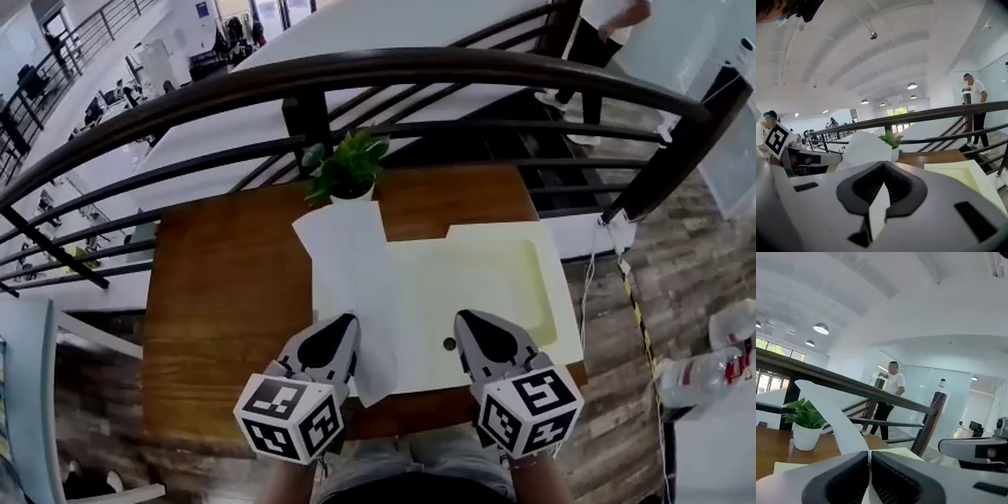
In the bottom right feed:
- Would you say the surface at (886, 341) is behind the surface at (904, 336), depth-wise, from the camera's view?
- Yes.
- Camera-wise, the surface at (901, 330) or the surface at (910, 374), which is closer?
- Pretty sure it's the surface at (901, 330).
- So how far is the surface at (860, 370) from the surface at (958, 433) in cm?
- It's about 508 cm.
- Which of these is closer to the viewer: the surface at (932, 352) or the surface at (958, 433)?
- The surface at (932, 352), by the look of it.
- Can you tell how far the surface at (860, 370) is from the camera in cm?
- Depth: 346 cm.
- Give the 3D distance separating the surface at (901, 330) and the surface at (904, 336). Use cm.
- About 22 cm.
